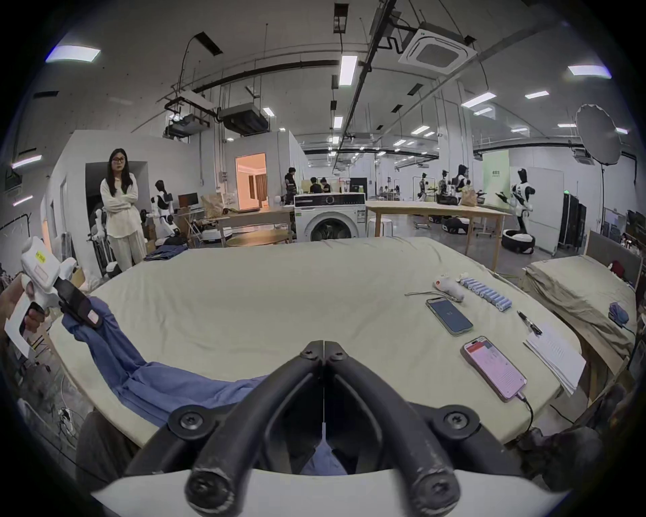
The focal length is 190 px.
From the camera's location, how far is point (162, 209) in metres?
2.843

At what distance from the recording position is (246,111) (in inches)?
153.55

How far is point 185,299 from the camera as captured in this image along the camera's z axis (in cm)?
53.4

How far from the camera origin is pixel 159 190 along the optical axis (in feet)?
8.928

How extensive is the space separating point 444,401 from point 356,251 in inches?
29.95

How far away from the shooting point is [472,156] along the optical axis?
4.570 meters

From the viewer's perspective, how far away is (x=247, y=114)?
4.043 meters

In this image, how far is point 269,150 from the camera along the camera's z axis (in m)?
5.620

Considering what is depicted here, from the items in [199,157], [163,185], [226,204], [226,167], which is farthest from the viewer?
[226,167]

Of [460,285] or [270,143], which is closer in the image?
[460,285]

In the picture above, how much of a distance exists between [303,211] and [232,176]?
19.171 ft

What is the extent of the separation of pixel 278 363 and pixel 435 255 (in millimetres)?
811

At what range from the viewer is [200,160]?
4916mm

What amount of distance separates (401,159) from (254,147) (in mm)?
5711

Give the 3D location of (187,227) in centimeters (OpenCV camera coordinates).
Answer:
(-334.9, -78.1, 395.6)

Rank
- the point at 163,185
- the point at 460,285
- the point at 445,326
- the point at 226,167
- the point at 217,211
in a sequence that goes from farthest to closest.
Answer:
the point at 226,167
the point at 163,185
the point at 217,211
the point at 460,285
the point at 445,326

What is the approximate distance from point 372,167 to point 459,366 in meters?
8.190

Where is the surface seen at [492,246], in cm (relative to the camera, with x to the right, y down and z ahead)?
(314.4, -22.8, 264.1)

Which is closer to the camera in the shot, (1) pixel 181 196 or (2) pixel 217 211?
(2) pixel 217 211

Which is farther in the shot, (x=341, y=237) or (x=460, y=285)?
(x=341, y=237)

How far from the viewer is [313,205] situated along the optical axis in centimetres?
149.7

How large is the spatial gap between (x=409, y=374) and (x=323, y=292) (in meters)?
0.348

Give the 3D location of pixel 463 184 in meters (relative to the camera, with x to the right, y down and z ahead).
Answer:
(2.992, -1.564, 3.164)
